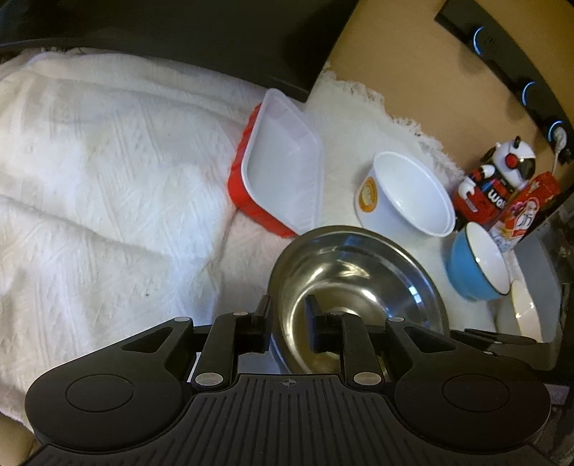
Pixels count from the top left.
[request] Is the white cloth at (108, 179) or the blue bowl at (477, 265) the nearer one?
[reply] The closer one is the white cloth.
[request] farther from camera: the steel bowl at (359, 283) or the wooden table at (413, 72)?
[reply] I think the wooden table.
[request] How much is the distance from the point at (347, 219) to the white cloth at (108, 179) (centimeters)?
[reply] 29.6 cm or so.
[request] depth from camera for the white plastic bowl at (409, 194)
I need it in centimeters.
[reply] About 40.4 cm.
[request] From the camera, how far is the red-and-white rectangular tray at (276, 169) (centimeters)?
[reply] Approximately 31.7 cm.
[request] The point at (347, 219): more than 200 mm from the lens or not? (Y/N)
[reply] Y
